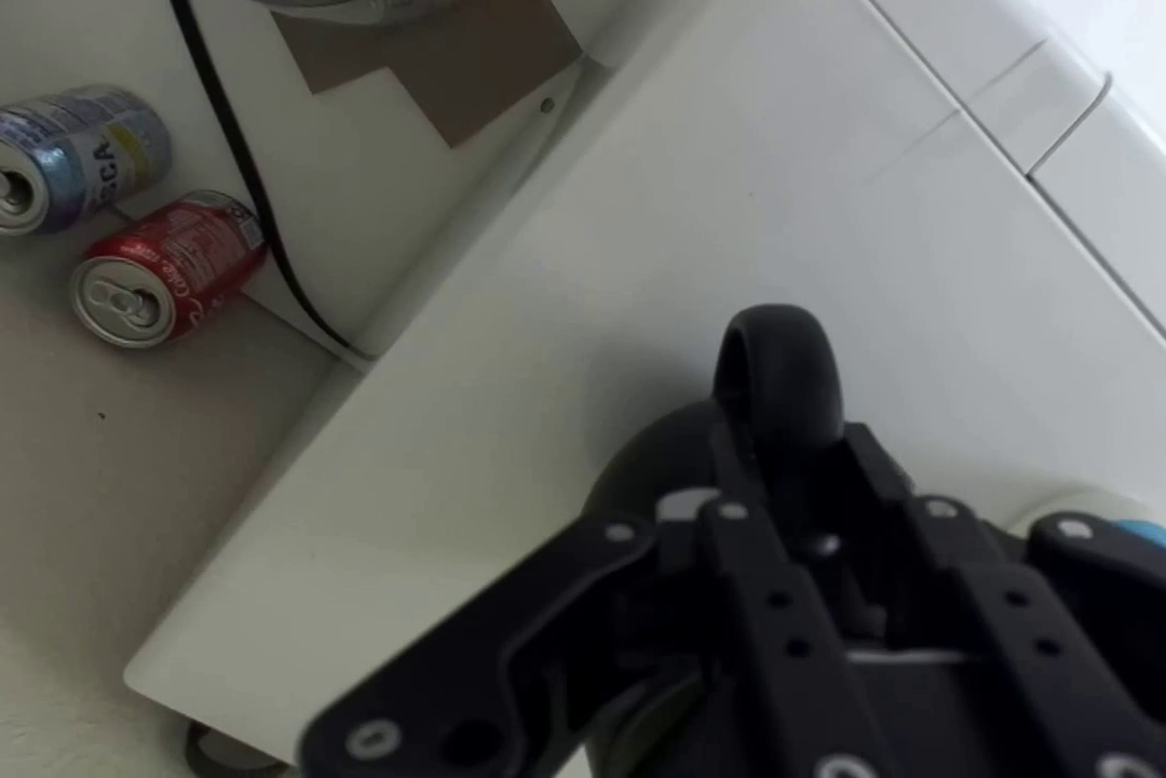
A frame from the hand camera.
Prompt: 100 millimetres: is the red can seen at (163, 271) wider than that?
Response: no

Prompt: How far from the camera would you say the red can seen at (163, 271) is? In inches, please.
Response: 17.1

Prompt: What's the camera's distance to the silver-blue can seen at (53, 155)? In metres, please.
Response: 0.409

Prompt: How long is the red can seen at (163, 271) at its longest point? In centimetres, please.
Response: 12.3

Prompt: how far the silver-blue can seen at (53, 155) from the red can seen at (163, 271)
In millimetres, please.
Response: 74

